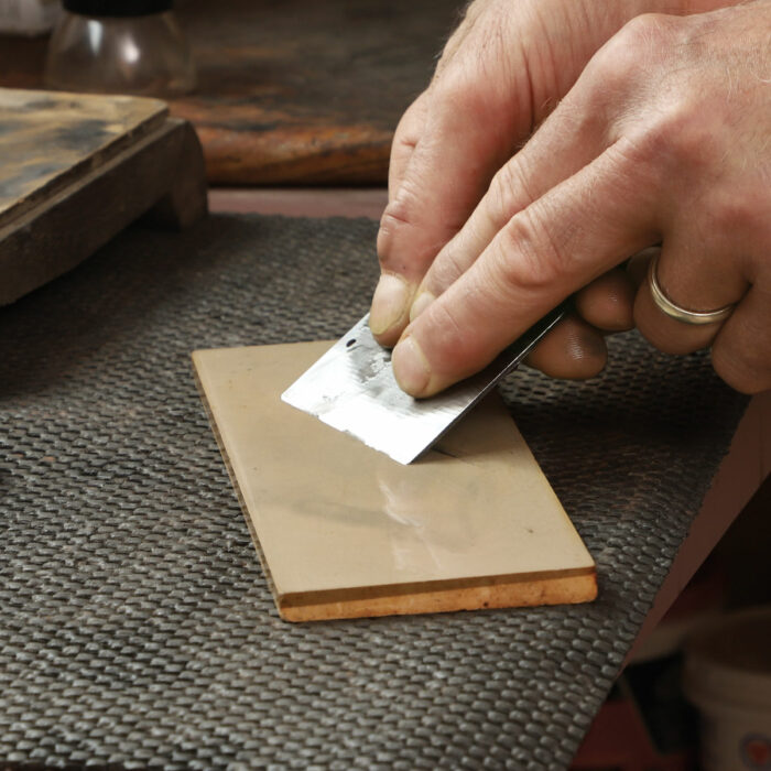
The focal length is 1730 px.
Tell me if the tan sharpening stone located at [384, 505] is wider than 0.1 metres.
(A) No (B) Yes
(A)

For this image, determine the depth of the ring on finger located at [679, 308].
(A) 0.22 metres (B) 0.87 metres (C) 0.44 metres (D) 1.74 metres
(C)

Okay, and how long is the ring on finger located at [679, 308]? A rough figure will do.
0.02 metres

